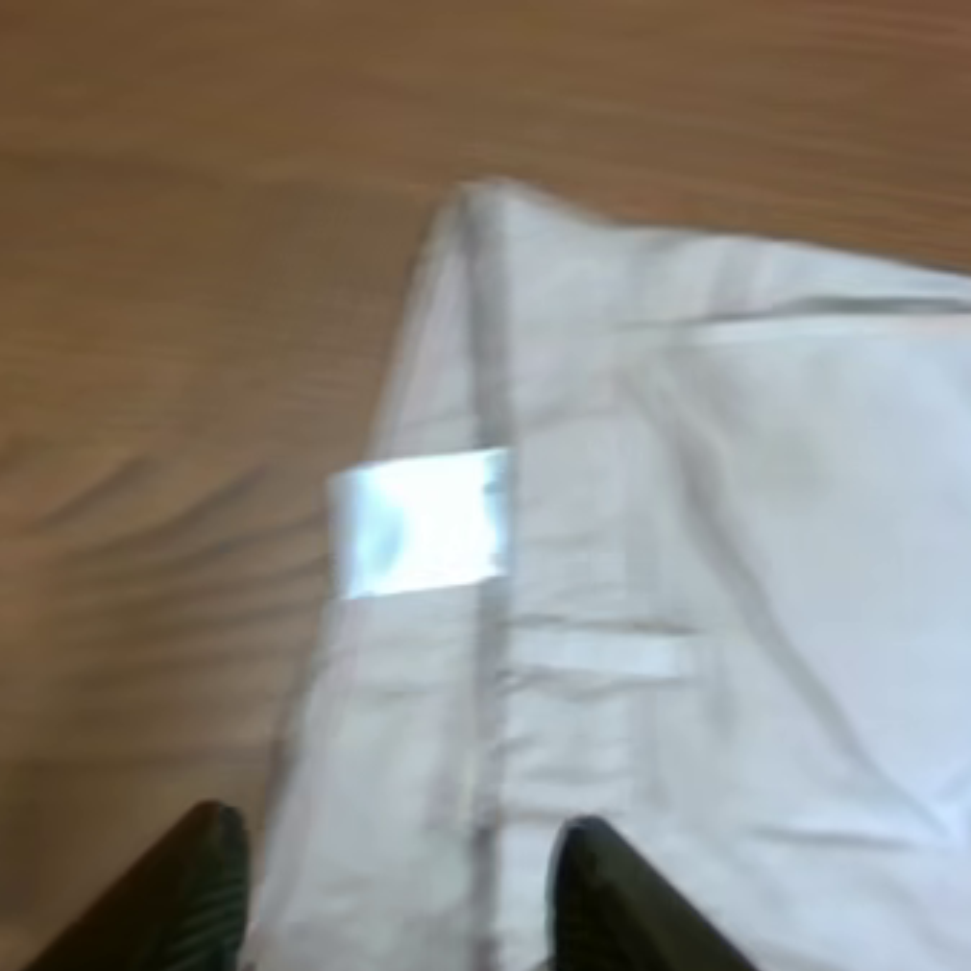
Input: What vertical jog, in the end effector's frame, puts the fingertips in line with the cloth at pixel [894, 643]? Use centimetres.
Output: down by 8.2 centimetres
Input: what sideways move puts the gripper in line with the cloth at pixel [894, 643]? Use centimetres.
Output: right by 14.6 centimetres
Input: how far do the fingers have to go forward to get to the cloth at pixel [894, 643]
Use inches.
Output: around 6.4 inches
